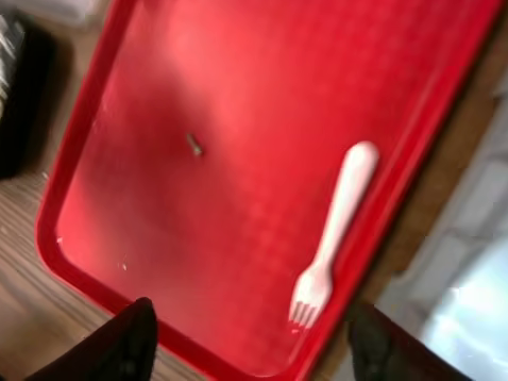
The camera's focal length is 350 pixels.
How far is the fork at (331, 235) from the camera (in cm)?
28.4
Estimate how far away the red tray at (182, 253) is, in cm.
31.2
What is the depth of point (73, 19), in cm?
34.3
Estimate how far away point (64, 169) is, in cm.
34.4
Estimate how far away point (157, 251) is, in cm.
32.6
